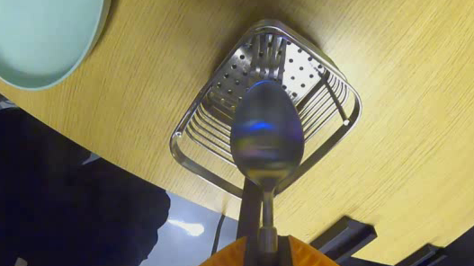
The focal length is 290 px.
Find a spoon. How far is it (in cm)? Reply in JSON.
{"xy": [266, 121], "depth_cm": 15.3}
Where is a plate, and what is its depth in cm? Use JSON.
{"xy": [31, 48], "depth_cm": 22.0}
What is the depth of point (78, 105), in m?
0.260
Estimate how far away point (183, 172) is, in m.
0.295
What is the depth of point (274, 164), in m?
0.150
